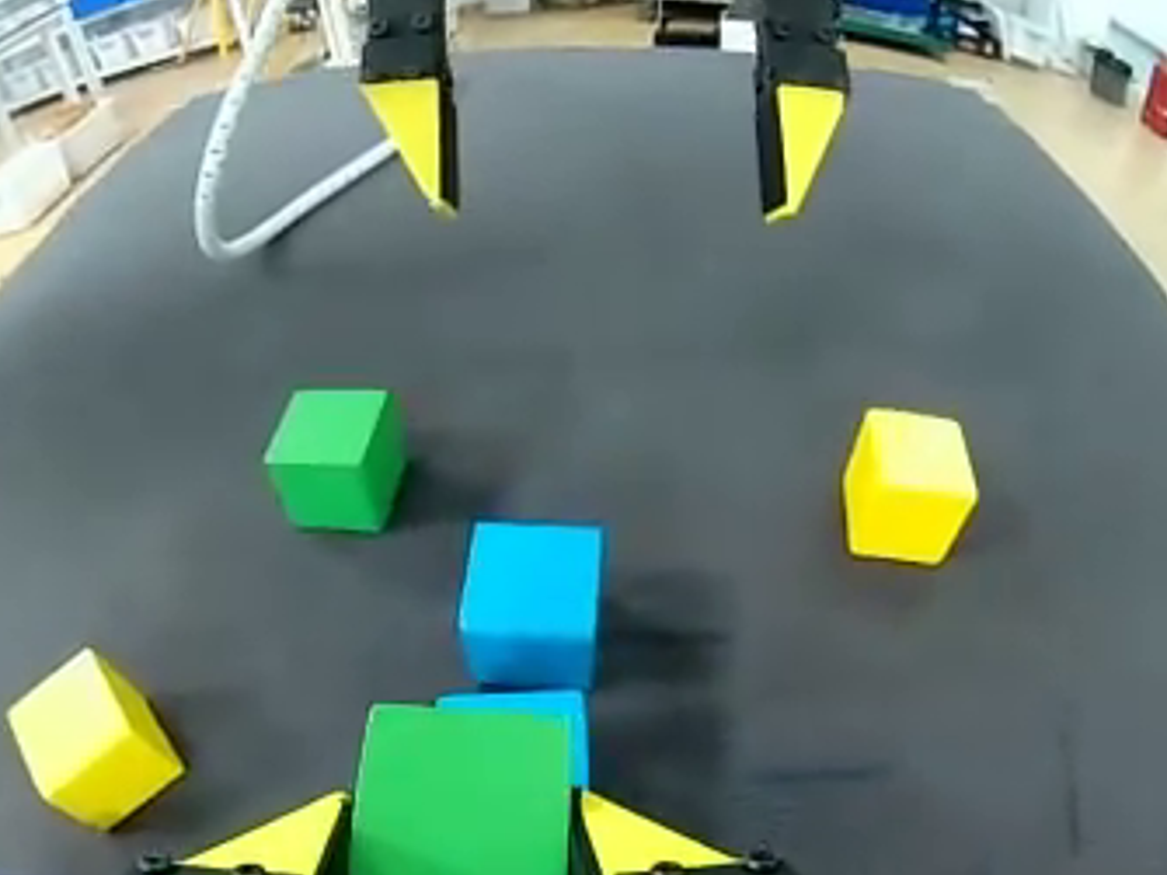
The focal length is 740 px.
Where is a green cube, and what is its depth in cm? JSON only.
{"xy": [336, 454], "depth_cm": 19.6}
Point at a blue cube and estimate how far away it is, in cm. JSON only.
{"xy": [527, 604], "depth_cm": 16.2}
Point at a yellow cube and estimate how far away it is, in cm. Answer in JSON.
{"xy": [88, 733], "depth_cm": 15.1}
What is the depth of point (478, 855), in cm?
8.8
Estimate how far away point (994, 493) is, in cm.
19.7
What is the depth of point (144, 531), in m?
0.227
